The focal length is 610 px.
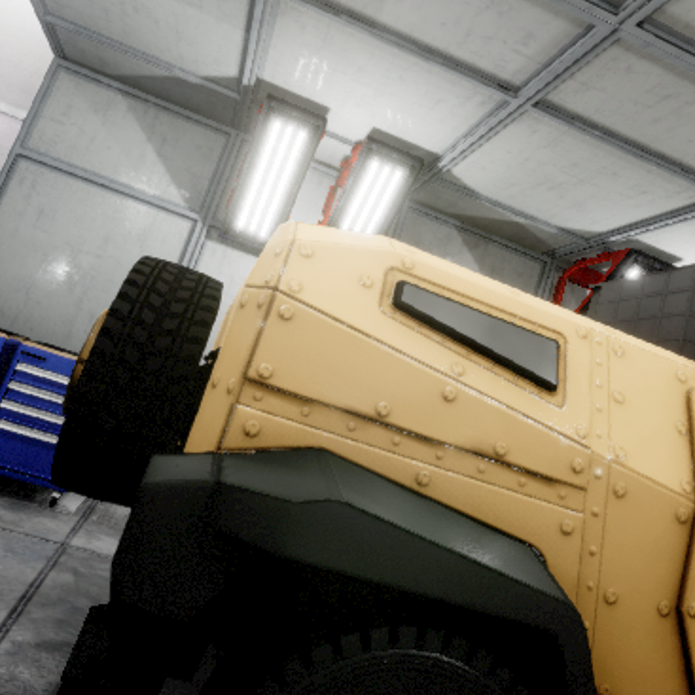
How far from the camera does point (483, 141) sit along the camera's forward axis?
504cm

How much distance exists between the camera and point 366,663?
1.60 m

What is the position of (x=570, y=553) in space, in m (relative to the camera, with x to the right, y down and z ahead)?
(0.72, 0.66, 2.04)

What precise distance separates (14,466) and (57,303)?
66.4 inches

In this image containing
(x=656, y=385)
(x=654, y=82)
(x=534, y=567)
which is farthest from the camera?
(x=654, y=82)

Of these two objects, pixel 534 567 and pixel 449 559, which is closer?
pixel 449 559

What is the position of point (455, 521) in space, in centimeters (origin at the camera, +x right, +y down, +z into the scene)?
(32, 51, 185)

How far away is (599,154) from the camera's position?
4795 millimetres

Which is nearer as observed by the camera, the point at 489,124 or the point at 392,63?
the point at 392,63

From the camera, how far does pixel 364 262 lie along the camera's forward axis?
1.98m

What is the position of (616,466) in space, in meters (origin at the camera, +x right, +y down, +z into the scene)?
(0.91, 0.39, 2.10)

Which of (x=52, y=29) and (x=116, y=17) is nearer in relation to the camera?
(x=116, y=17)

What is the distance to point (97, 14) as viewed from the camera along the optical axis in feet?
16.4

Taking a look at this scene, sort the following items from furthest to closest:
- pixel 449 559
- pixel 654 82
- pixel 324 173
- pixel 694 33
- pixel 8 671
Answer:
1. pixel 324 173
2. pixel 654 82
3. pixel 694 33
4. pixel 8 671
5. pixel 449 559

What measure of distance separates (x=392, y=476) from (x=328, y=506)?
414 millimetres

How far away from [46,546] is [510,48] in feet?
15.0

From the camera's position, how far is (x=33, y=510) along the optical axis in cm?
492

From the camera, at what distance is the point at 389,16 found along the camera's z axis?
12.8 ft

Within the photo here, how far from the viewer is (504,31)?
370cm

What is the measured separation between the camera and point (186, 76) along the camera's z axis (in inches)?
219

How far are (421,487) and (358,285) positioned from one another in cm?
66

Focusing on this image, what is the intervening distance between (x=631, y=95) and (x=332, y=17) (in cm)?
211

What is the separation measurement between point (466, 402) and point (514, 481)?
30cm
